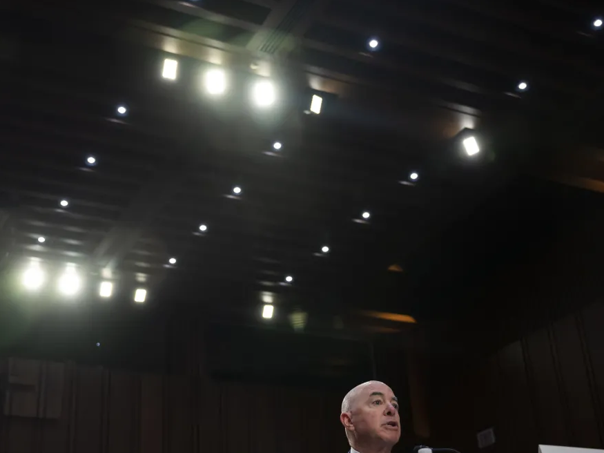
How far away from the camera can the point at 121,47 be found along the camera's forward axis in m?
6.71

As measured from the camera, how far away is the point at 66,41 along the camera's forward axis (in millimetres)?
6591

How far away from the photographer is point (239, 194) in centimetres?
893

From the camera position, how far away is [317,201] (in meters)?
9.13

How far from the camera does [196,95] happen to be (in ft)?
23.4

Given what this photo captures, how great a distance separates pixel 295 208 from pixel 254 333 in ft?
10.9

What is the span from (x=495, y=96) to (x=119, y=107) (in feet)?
12.0

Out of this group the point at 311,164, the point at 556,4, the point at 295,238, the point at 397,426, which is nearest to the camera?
the point at 397,426

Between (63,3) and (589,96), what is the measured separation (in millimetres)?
5043

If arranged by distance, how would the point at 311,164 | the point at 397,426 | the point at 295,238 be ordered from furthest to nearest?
1. the point at 295,238
2. the point at 311,164
3. the point at 397,426

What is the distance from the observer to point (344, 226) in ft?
31.9

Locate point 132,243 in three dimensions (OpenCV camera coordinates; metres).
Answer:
(-2.17, 0.22, 9.73)

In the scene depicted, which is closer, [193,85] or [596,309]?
[193,85]

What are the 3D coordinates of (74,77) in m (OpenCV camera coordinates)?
(-2.10, -1.37, 6.96)

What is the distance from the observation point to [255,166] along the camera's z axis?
839cm

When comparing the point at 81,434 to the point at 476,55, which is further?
the point at 81,434

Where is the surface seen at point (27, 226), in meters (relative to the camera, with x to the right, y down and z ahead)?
(-3.39, 0.00, 9.31)

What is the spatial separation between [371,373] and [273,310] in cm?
192

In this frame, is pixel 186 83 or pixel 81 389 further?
pixel 81 389

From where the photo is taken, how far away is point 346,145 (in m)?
8.16

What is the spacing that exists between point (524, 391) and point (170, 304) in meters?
5.14

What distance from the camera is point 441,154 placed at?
8.35 metres

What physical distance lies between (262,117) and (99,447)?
5.43 m
